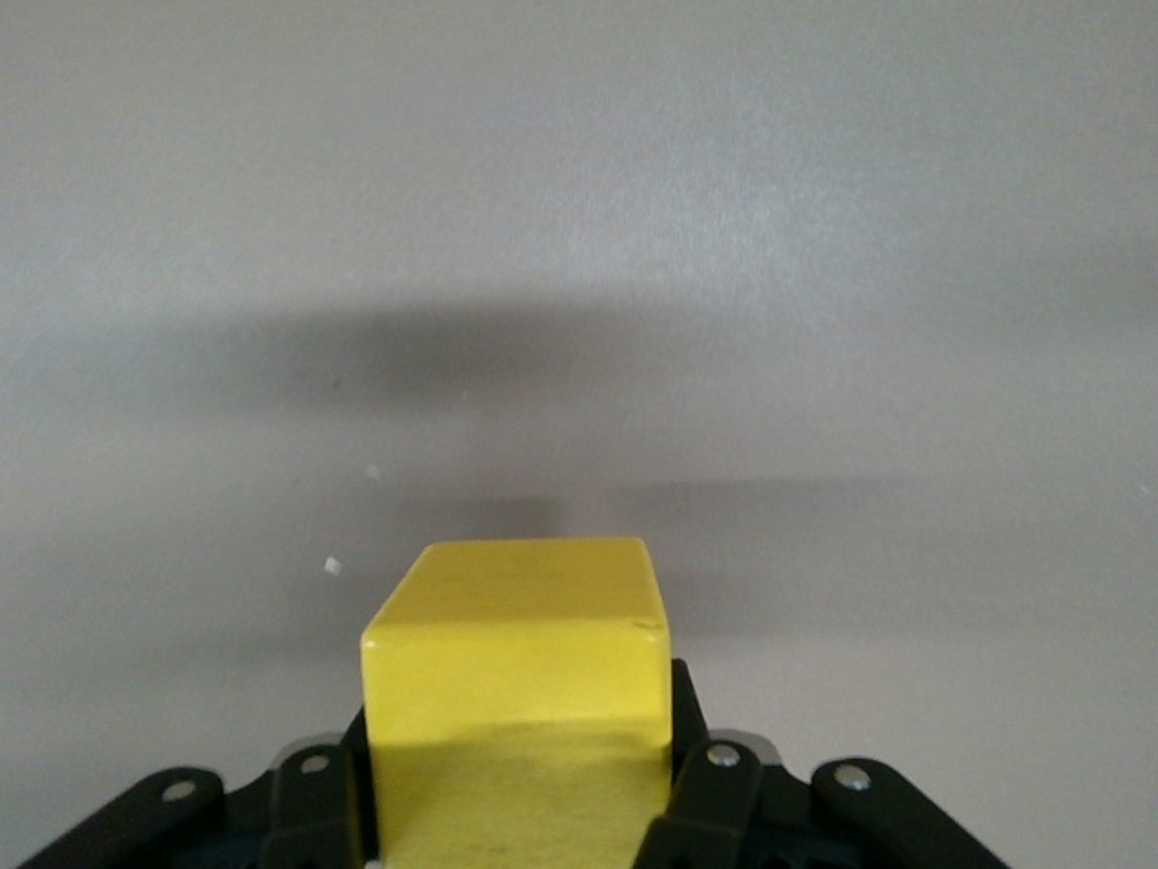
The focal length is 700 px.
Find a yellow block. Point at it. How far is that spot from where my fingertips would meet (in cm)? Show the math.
Where the fingertips would meet: at (537, 692), depth ~ 16.4 cm
Yellow block: at (516, 656), depth ~ 11.5 cm
Ahead = object depth - fingertip depth = 11.5 - 16.4 = -4.9 cm
Right of the fingertips ~ 0.0 cm
Down from the fingertips ~ -2.4 cm
Distance = sqrt(ahead**2 + right**2 + down**2) = sqrt((-4.9)**2 + 0.0**2 + (-2.4)**2) = 5.5 cm
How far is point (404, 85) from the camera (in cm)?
18.8
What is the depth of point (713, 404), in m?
0.204
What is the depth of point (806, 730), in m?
0.221
